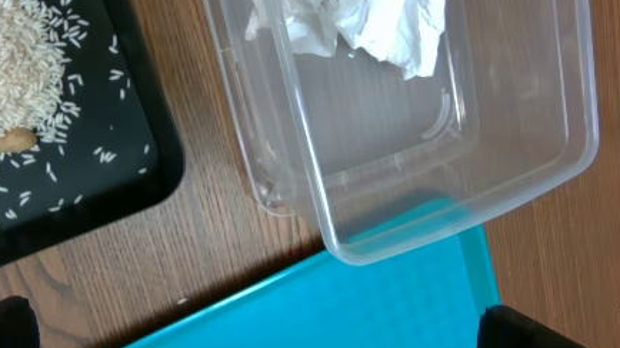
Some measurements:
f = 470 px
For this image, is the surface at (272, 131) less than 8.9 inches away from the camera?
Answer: no
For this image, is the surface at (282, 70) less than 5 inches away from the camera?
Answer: no
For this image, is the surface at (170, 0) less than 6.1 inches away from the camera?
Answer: no
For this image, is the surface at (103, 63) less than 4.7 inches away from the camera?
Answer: no
